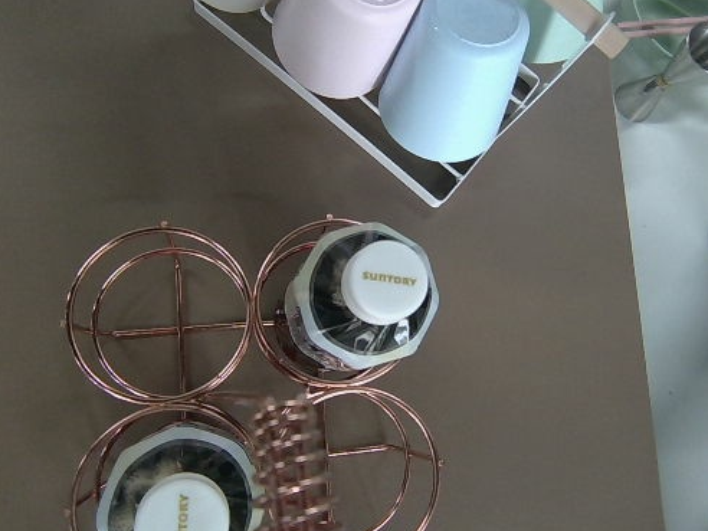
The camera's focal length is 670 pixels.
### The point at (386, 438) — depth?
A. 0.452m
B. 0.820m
A

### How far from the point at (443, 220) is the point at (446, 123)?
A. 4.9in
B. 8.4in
A

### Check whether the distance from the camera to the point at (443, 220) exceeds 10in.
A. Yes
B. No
A

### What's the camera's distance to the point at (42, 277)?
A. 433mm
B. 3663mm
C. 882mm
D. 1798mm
A

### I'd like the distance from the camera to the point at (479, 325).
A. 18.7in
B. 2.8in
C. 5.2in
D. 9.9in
A

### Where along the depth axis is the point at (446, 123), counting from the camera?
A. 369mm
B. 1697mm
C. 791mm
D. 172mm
A

